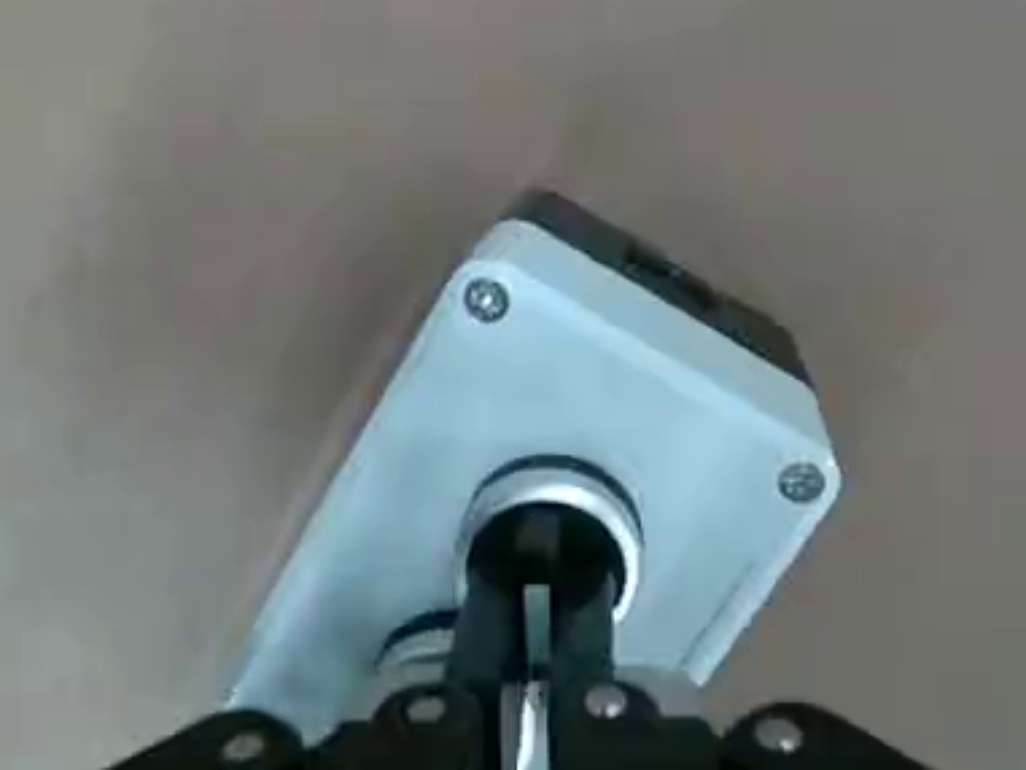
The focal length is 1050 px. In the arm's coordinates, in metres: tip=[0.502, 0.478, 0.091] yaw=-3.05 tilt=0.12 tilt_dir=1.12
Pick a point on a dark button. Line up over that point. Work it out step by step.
Dark button: pixel (550, 534)
Where the gripper would land: (593, 408)
Offset right in the image ~ 0.000 m
Offset up in the image ~ 0.011 m, after correcting for the viewing angle (in raw pixels, the point is below the landing spot)
Image right, in the arm's axes = (cos(yaw), sin(yaw)) = (cos(-3.05), sin(-3.05)) = (-0.996, -0.091)
Image up, in the arm's axes = (-sin(yaw), cos(yaw)) = (0.091, -0.996)
Move = offset right * image right + offset up * image up = 0.000 * (-0.996, -0.091) + 0.011 * (0.091, -0.996) = (0.001, -0.011) m
New position = tip + move = (0.502, 0.478) + (0.001, -0.011) = (0.503, 0.467) m
Distance to move = sqrt(0.001**2 + (-0.011)**2) = 0.011 m
Lined up to begin with (within 0.02 m)? 0.011 < 0.02, so yes
